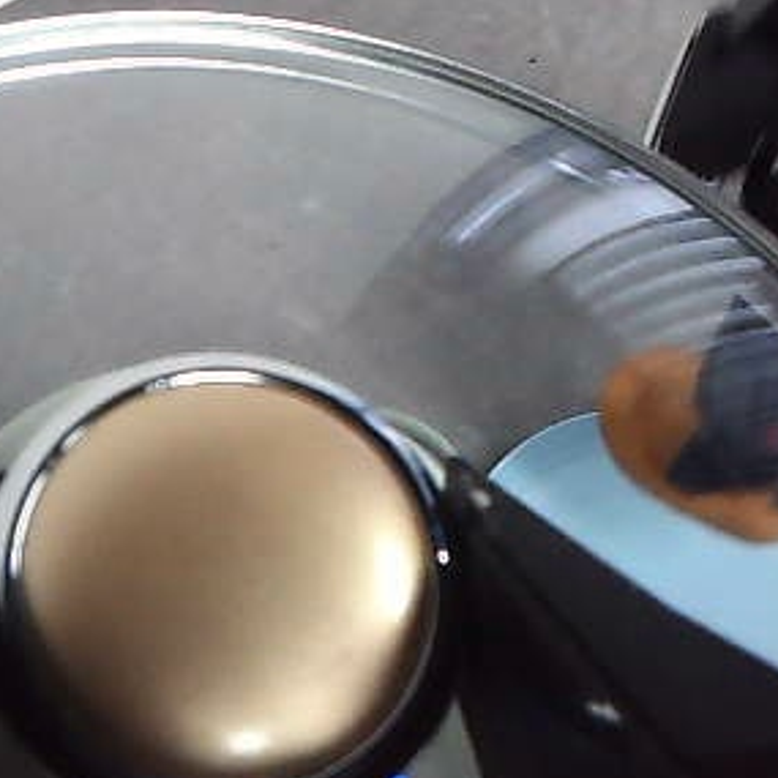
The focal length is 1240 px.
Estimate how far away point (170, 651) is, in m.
0.099
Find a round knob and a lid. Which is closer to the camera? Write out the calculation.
Round knob: pixel (227, 577), depth ≈ 10.2 cm
Lid: pixel (462, 208), depth ≈ 24.9 cm
Comparison: 10.2 < 24.9
Answer: round knob
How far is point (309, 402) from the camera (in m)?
0.111
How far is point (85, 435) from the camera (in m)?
0.109
